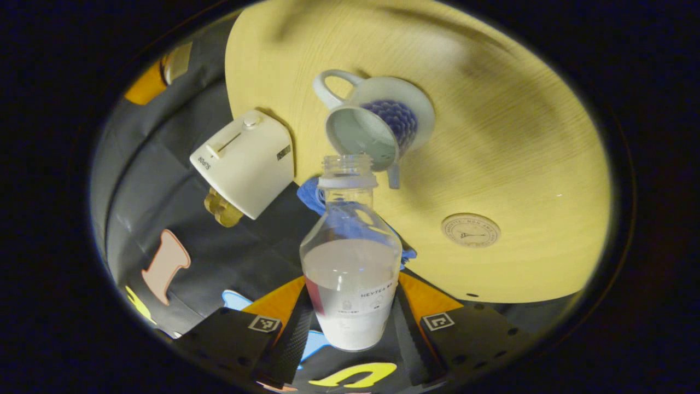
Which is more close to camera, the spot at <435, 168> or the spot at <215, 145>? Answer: spot at <435, 168>
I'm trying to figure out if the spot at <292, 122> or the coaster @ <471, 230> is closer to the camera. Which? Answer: coaster @ <471, 230>
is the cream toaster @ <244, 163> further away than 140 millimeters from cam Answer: Yes
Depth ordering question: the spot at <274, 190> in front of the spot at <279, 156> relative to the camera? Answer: No
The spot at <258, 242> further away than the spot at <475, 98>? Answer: Yes
